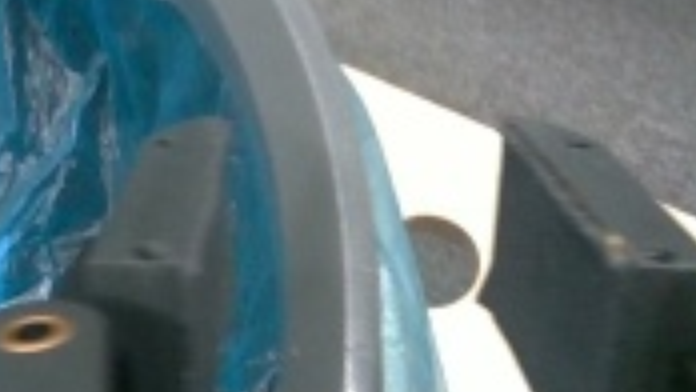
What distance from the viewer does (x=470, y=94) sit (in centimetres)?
124.4

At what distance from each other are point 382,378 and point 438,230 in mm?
331

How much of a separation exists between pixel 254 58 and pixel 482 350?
0.304m

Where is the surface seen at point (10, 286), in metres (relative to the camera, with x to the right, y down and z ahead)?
(-0.078, 0.021, 0.197)

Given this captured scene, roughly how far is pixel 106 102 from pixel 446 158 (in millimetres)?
283

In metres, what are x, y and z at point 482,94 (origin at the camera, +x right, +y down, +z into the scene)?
(0.188, -0.146, 1.244)

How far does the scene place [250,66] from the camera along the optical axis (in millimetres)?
120

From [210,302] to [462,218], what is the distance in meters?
0.364

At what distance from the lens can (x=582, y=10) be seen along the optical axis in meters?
1.322

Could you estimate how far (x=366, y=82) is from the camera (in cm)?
48.0

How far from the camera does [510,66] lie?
1.268 meters

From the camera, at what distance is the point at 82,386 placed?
0.061m

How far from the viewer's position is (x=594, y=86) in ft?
4.103

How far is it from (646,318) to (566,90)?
47.88 inches

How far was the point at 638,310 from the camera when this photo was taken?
7.6 centimetres

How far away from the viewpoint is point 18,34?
190mm

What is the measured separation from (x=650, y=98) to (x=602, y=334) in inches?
48.77

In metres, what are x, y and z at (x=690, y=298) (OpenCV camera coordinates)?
(0.028, 0.008, 0.075)
